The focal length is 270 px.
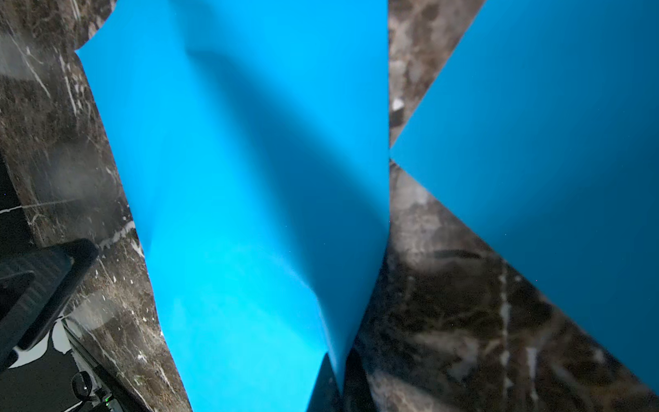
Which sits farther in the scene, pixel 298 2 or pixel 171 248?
pixel 171 248

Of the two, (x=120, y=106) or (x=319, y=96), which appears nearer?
(x=319, y=96)

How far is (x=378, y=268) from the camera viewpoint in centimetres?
8.9

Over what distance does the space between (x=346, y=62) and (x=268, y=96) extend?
1.04 inches

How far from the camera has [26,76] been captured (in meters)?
0.257

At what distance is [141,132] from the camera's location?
147mm

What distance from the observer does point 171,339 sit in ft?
0.670

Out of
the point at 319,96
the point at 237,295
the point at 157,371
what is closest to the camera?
the point at 319,96

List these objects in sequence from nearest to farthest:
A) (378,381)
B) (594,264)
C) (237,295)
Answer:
(594,264), (378,381), (237,295)

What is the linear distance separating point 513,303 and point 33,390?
0.790 m

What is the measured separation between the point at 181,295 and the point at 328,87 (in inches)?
5.85

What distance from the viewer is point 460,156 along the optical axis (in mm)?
66

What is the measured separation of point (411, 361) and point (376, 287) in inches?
1.03

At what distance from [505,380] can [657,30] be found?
7.9 cm

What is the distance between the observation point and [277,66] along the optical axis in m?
0.080

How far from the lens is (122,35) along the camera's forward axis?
0.446 feet

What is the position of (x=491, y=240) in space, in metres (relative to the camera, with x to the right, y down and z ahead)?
(0.040, 0.008, 0.067)

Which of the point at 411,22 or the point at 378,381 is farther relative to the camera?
the point at 378,381

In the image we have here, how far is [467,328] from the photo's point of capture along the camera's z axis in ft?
0.255

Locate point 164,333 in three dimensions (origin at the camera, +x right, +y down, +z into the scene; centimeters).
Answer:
(-12.3, 8.8, 21.0)

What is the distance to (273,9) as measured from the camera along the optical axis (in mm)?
76

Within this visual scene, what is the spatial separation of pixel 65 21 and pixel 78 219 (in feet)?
0.615

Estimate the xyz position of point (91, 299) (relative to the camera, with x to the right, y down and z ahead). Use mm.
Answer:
(-293, 107, 349)
